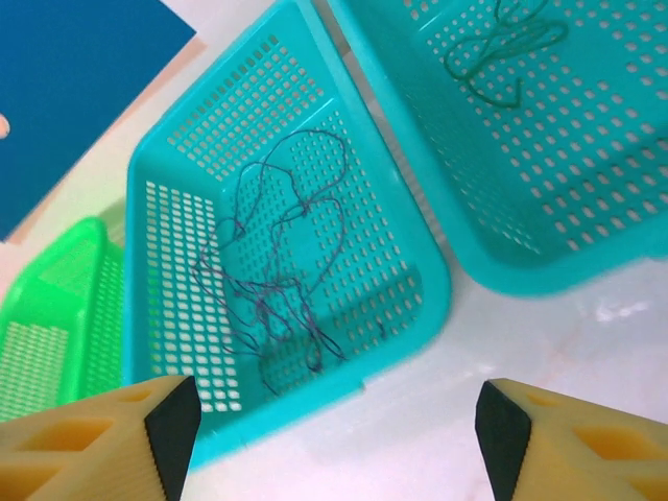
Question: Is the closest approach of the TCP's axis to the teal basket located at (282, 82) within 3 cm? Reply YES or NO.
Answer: NO

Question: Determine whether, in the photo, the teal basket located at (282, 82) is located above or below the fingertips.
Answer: above

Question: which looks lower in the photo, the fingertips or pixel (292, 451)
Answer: pixel (292, 451)

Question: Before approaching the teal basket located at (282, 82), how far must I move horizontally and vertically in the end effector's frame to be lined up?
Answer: left: 5.7 cm, up: 3.7 cm

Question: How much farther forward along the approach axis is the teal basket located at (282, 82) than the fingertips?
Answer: ~38.7 cm

